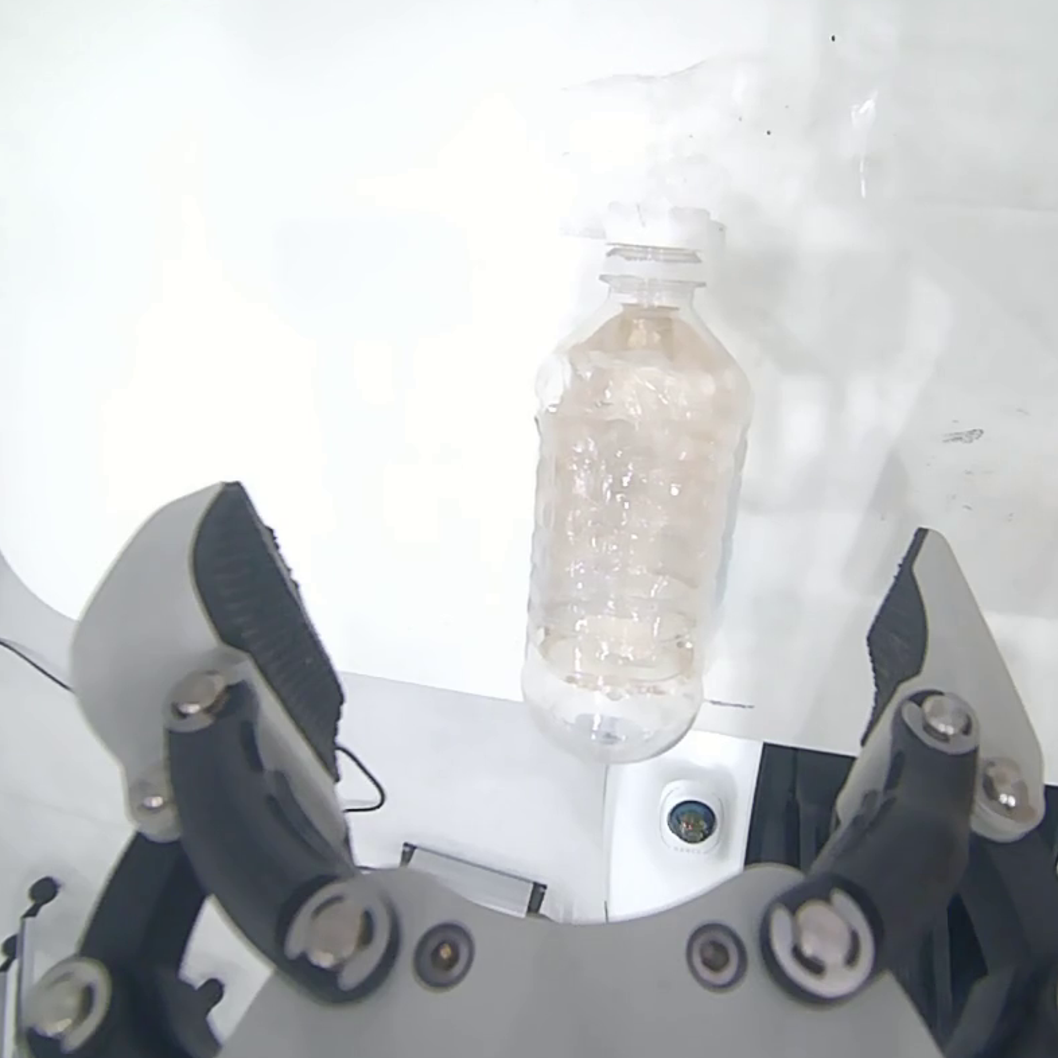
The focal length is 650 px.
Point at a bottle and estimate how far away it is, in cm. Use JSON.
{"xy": [645, 405], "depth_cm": 18.1}
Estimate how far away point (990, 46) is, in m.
0.18
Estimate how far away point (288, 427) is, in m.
0.27
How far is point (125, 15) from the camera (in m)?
0.21
